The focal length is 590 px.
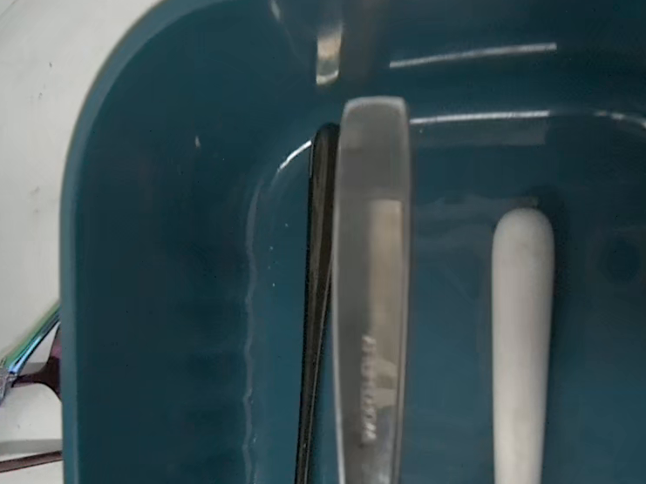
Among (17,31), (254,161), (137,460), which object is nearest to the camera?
(137,460)

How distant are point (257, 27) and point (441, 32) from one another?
0.139 ft

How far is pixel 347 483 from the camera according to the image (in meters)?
0.09

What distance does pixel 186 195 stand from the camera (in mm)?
172

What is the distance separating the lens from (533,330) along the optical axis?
0.15m

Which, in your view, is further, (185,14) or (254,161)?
(254,161)

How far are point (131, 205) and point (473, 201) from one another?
3.63 inches

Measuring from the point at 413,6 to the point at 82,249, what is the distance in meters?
0.09

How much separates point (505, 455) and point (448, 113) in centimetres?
9.0

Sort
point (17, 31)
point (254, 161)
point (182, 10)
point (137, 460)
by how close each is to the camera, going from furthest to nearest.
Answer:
point (17, 31)
point (254, 161)
point (137, 460)
point (182, 10)

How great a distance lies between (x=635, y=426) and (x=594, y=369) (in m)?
0.02

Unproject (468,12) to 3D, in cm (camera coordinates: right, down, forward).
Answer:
(3.2, -4.5, 13.0)

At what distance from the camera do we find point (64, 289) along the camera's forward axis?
14.9cm

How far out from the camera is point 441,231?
169 millimetres

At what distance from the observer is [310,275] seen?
0.18 metres

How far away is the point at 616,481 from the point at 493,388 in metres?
0.04

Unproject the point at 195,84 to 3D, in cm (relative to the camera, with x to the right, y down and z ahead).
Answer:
(-3.1, -3.6, 15.5)

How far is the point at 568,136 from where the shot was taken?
0.501ft

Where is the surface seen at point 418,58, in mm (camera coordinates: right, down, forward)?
(25, -43, 154)

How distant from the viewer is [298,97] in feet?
0.56

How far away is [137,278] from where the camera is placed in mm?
162

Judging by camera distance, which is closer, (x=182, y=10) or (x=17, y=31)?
(x=182, y=10)

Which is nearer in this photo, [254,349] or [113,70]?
[113,70]
